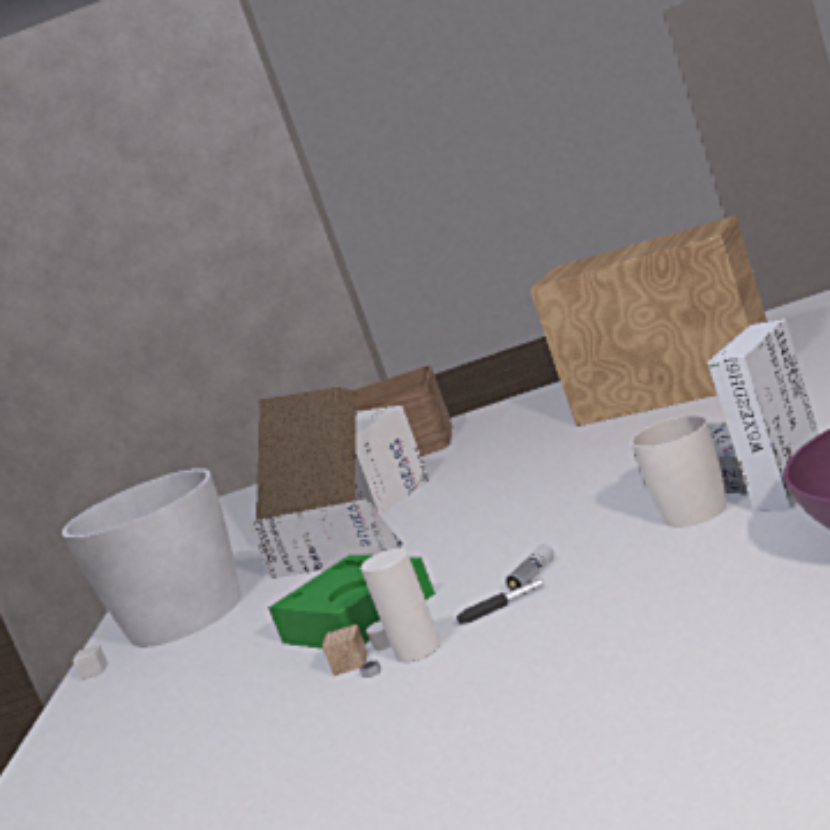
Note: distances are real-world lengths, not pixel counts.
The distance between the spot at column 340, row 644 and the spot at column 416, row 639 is 5.8 cm.
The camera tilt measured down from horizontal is 13 degrees.
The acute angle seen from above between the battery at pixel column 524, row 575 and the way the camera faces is 41 degrees.
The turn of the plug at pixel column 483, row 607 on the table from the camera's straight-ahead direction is 78 degrees.
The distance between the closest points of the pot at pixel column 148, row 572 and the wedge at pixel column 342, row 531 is 2.0 cm.
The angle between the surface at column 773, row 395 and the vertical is 0 degrees.
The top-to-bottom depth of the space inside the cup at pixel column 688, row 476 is 6.5 cm.
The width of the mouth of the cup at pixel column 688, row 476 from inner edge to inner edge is 5.5 cm.
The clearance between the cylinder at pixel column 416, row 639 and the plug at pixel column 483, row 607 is 1.9 cm.
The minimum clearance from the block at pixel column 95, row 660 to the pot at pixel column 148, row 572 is 2.5 cm.
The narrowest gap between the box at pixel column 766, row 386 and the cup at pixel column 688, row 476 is 2.3 cm.
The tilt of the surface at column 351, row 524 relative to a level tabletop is 90 degrees.
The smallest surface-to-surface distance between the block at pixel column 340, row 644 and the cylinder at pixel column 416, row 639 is 2.4 cm.
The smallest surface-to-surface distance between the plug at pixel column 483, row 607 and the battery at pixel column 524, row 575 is 0.5 cm.
